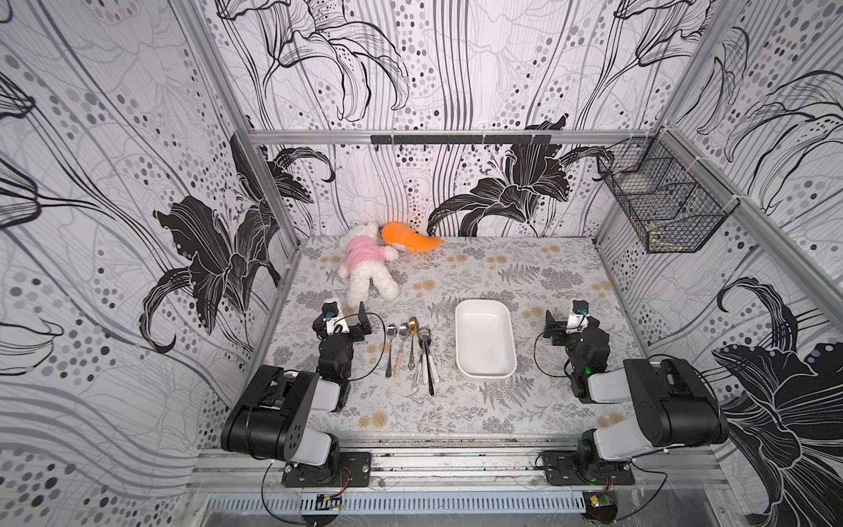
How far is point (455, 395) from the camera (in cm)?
86.8
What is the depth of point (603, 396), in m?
0.643
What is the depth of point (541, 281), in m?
1.116
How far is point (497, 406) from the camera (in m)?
0.849
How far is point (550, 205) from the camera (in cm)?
116.7
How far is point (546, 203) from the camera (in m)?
1.160
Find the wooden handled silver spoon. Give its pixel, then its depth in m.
(404, 329), 0.974 m
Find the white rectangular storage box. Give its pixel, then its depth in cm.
(484, 347), 94.4 cm
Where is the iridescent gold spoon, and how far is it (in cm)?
(413, 325), 98.9 cm
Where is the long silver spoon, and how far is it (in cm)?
(392, 330), 97.8 cm
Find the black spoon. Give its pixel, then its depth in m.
(427, 373), 0.900 m
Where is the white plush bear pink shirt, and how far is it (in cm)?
(365, 260), 104.9 cm
